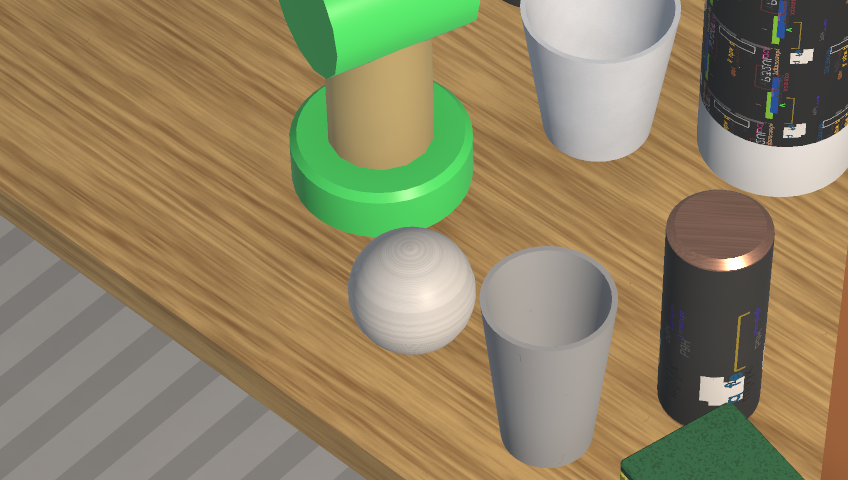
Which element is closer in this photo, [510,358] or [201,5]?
[510,358]

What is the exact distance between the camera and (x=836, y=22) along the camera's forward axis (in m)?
1.734

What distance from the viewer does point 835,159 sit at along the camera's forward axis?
1820mm

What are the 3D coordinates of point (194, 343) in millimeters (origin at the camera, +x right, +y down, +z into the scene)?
(-122, 55, 1787)

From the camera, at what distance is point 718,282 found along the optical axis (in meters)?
1.628

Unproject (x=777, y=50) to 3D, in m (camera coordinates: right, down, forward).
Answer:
(0.184, -0.098, 1.743)

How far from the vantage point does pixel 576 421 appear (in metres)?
1.679

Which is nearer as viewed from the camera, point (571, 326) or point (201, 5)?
point (571, 326)

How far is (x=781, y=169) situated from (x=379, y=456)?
27.9cm

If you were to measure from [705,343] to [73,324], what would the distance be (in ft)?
3.826

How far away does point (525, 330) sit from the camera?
1.699 m

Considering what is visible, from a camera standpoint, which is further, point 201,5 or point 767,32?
point 201,5

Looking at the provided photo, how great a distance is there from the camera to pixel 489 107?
1.876 m

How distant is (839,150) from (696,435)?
22.4cm

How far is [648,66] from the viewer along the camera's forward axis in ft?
5.861

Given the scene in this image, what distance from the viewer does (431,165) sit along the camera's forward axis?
1.800 m

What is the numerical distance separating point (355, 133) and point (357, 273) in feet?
0.299
